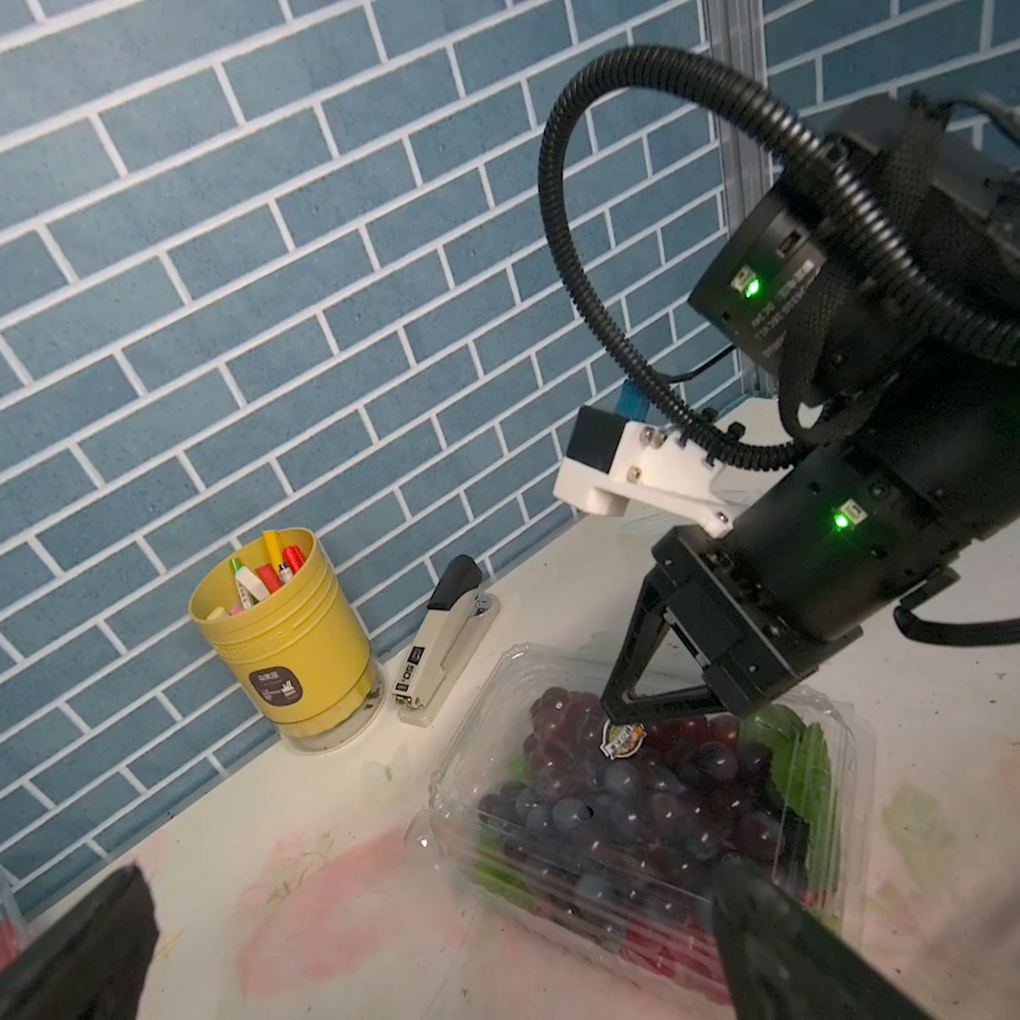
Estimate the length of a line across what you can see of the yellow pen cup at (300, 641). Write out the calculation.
Physical size ≈ 10.3 cm
Endpoints: (236, 675), (354, 614)
Apparent size = √((354 − 236)² + (675 − 614)²) = 133 px
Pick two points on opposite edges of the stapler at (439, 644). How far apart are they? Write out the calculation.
Physical size ≈ 14.5 cm
Endpoints: (397, 717), (482, 573)
Apparent size = √((482 − 397)² + (717 − 573)²) = 167 px
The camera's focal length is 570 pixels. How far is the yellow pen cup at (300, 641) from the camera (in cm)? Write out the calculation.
Distance from the camera = focal length × physical size / apparent size = 570 × 10.3 / 133 = 44.1 cm
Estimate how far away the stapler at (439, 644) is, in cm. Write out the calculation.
Distance from the camera = focal length × physical size / apparent size = 570 × 14.5 / 167 = 49.5 cm
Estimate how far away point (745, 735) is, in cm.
28.3
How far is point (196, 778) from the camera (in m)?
0.550
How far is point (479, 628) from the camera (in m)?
0.543
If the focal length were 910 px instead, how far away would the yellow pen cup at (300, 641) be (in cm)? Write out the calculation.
Distance from the camera = focal length × physical size / apparent size = 910 × 10.3 / 133 = 70.5 cm
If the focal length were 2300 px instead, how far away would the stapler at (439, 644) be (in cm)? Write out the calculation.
Distance from the camera = focal length × physical size / apparent size = 2300 × 14.5 / 167 = 199.7 cm
